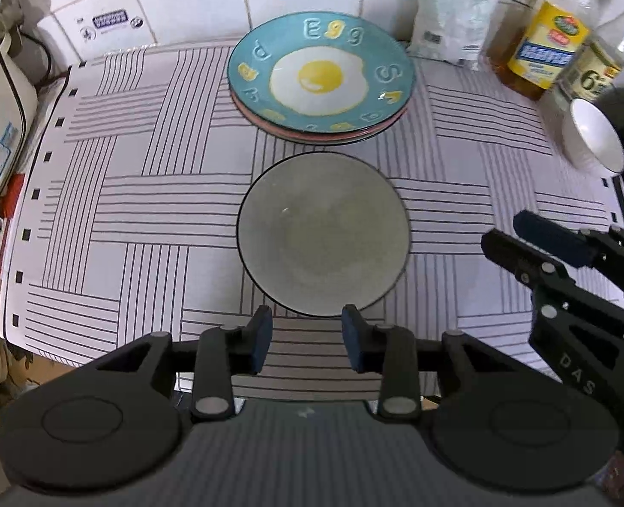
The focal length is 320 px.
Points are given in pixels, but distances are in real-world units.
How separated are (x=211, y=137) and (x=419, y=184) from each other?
0.720ft

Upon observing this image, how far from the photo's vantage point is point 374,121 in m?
0.268

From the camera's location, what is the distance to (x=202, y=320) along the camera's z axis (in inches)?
10.41

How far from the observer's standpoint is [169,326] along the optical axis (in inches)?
10.32

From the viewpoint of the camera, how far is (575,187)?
1.008 feet

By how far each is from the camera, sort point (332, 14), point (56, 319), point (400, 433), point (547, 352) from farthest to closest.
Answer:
point (332, 14), point (56, 319), point (547, 352), point (400, 433)

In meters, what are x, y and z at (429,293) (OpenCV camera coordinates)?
(0.105, 0.036, 0.272)

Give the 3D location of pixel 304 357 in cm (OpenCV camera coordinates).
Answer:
(-0.6, 8.7, 25.9)

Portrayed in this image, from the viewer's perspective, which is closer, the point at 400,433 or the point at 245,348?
the point at 400,433

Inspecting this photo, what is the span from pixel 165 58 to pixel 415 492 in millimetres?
481

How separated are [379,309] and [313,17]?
1.105 ft

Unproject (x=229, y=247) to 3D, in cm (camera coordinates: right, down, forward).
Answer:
(-7.4, -0.5, 28.1)

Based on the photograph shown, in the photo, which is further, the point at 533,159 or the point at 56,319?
the point at 533,159

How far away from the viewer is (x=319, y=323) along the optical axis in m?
0.265

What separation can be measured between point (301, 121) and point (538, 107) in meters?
0.350

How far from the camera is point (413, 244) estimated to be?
28.3 cm

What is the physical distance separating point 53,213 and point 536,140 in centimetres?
61.3

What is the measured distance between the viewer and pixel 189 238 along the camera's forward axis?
0.928 feet

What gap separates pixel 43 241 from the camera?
0.922 feet

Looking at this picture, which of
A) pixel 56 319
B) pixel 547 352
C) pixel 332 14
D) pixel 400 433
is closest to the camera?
pixel 400 433

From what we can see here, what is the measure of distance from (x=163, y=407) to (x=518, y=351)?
31.5cm

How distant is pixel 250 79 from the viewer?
0.296m

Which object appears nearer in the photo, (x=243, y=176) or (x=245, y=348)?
(x=245, y=348)
